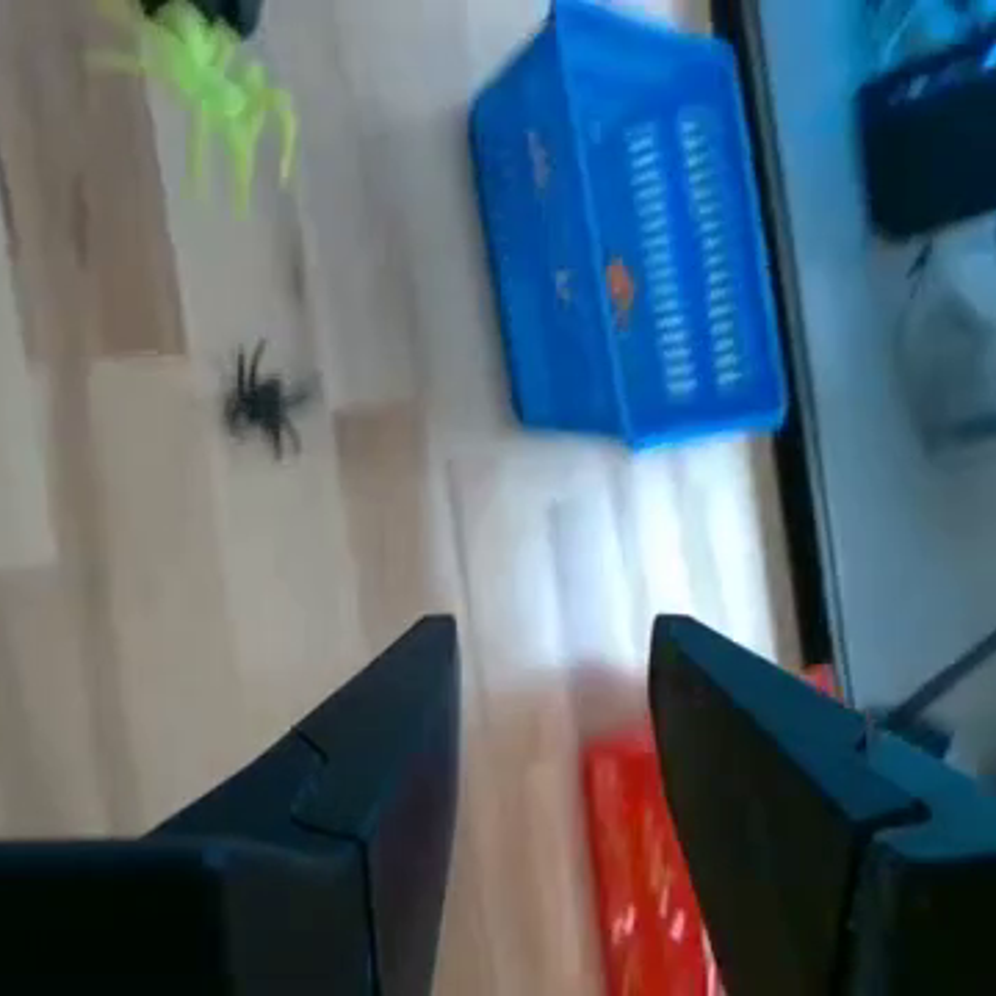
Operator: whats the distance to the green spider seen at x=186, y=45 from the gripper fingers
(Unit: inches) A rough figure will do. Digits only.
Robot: 4
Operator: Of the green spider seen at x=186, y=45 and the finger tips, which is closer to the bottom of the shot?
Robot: the finger tips
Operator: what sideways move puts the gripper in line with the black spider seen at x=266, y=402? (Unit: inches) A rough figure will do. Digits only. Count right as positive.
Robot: -3
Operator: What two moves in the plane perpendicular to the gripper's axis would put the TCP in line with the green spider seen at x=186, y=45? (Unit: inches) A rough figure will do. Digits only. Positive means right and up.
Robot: (-2, 3)
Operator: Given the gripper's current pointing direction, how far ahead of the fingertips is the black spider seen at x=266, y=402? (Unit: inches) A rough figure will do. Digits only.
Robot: 6
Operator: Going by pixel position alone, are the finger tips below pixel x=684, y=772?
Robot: no
